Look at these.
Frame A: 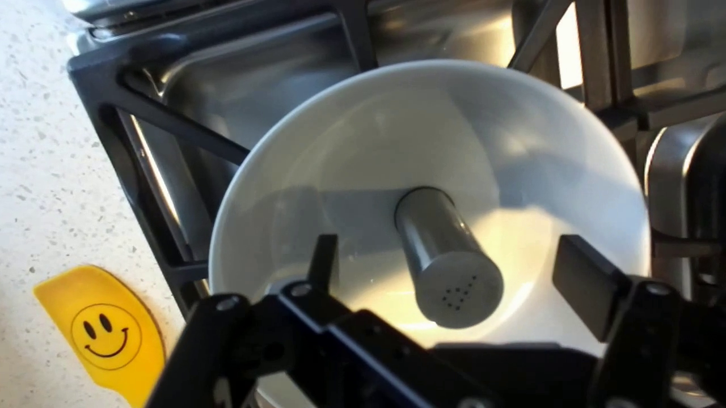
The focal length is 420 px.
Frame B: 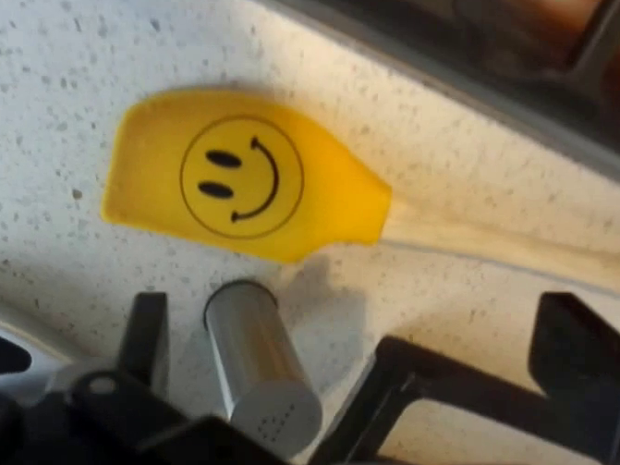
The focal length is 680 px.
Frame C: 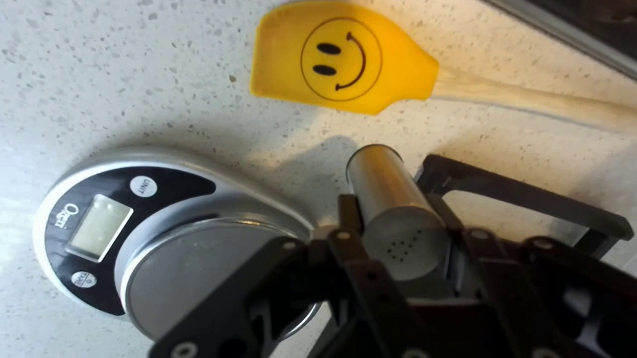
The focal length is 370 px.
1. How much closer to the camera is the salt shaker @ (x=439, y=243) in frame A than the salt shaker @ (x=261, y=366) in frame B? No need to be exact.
8 cm
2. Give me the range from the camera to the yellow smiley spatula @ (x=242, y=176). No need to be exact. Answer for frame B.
~27 cm
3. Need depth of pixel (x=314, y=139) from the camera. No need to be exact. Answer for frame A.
~19 cm
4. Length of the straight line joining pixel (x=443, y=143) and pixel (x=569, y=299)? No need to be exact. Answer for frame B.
~15 cm
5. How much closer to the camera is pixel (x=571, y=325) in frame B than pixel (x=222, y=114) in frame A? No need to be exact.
12 cm
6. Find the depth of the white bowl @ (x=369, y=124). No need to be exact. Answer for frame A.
~20 cm
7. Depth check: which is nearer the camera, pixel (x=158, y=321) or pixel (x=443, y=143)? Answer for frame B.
pixel (x=158, y=321)
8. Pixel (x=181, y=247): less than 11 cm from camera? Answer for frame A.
nope
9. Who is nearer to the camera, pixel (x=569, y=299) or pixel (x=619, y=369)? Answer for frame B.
pixel (x=619, y=369)
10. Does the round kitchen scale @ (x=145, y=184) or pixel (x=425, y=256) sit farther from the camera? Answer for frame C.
the round kitchen scale @ (x=145, y=184)
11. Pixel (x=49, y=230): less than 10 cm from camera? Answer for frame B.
nope
